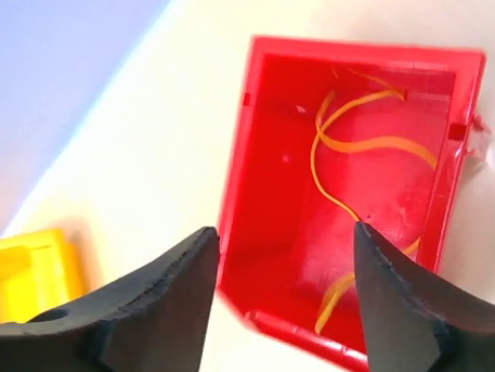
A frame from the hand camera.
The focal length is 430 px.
<question>What's the spacing between the jaw tips and the yellow bin at column 8, row 280? Report lengths in metres. Tell me briefly.</question>
<answer>Close to 0.444 metres.</answer>
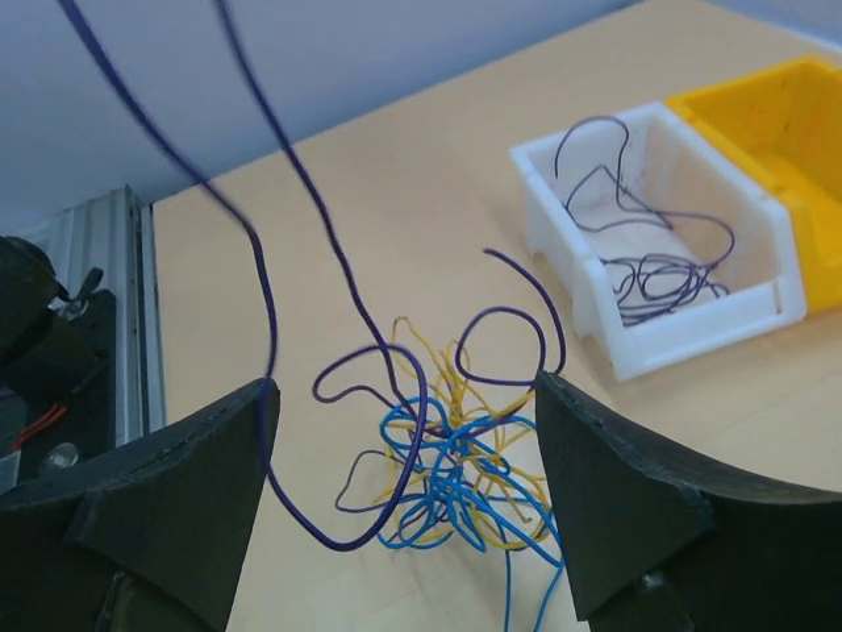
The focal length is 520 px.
<question>What's the spacing between the jaw tips and the white rectangular plastic bin at column 674, row 170? Report lengths in metres. Tell me briefly.</question>
<answer>Close to 0.328 metres.</answer>
